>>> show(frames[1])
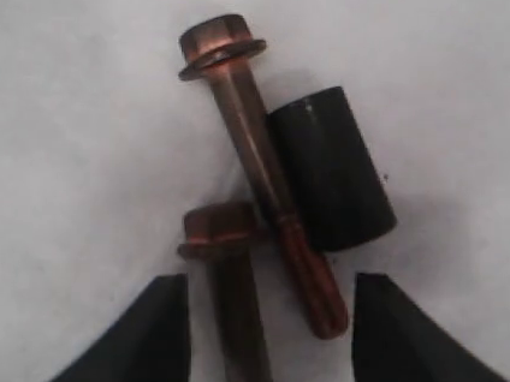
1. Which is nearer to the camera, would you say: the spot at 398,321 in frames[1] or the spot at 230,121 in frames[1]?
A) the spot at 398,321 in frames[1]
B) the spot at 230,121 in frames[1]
A
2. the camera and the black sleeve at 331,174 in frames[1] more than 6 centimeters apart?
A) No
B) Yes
B
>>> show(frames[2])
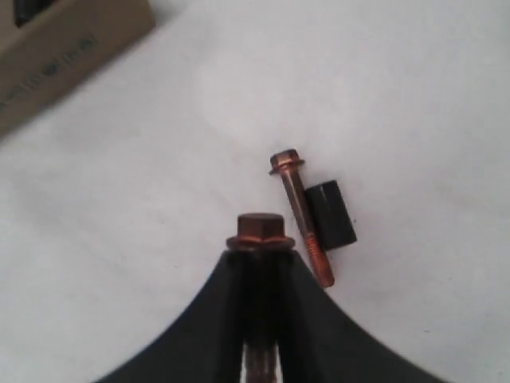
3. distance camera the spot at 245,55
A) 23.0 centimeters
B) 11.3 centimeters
A
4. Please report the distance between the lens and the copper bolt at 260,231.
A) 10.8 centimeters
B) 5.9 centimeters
A
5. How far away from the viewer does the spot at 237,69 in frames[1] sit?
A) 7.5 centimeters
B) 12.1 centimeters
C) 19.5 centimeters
B
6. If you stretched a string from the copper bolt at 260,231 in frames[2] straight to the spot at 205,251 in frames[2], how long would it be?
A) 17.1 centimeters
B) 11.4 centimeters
B
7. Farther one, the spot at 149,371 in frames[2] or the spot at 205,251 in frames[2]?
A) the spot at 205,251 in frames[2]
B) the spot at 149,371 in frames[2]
A
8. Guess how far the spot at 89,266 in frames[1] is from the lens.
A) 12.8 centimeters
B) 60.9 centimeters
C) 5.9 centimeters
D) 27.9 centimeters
A
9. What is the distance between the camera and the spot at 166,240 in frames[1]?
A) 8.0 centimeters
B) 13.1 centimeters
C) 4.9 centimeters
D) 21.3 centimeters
B
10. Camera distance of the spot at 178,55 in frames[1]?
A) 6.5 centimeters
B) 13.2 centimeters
B
